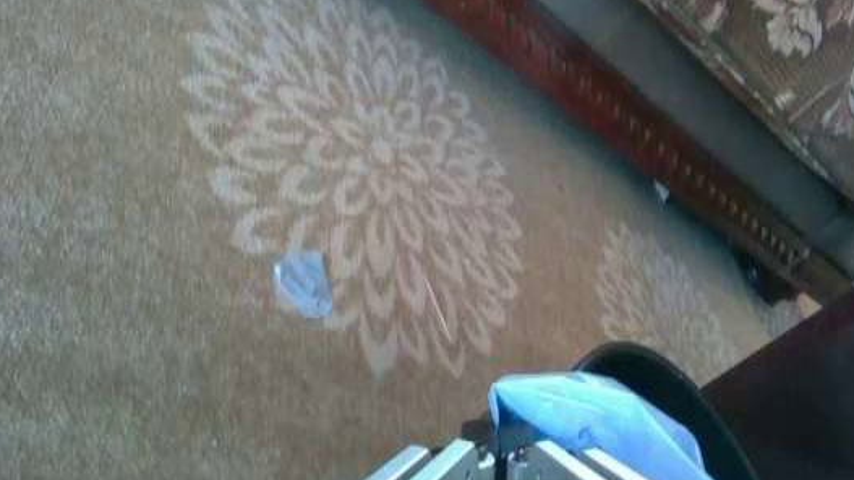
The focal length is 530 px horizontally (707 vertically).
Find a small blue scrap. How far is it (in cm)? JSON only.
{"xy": [302, 281], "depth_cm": 49.7}
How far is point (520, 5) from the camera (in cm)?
71.6
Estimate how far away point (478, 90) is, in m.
0.85
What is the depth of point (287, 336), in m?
0.47
